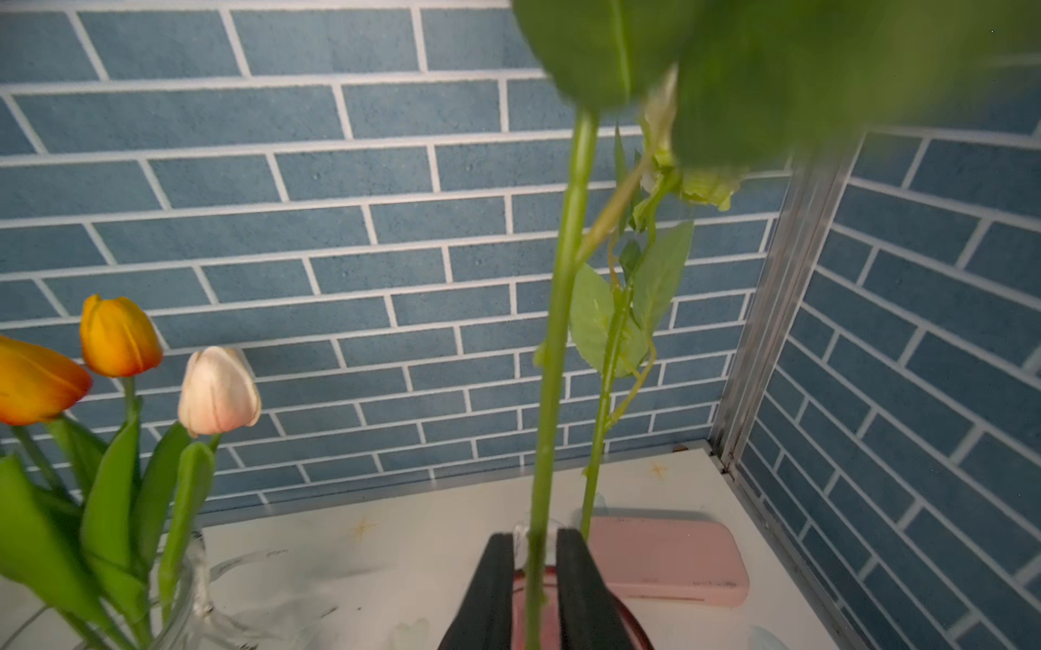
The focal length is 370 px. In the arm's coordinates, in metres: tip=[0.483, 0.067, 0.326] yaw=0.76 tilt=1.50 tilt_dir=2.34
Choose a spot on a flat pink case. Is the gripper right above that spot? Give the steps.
Flat pink case: pixel (670, 557)
Spot straight below the gripper: (527, 547)
Offset right in the picture ≈ 0.139 m
Offset up in the picture ≈ 0.168 m, ignoring height (the point only appears below the landing spot because of the viewpoint)
Picture right, in the arm's axes = (cos(yaw), sin(yaw)) = (cos(0.76), sin(0.76)) = (0.725, 0.689)
Picture up, in the arm's axes = (-sin(yaw), cos(yaw)) = (-0.689, 0.725)
Move = offset right * picture right + offset up * picture up = 0.139 * (0.725, 0.689) + 0.168 * (-0.689, 0.725) = (-0.015, 0.218) m
New position = tip + move = (0.483, 0.067) + (-0.015, 0.218) = (0.468, 0.285) m
Distance to move = sqrt((-0.015)^2 + 0.218^2) = 0.219 m
Lined up (within 0.02 m)? 0.219 >= 0.02, so no
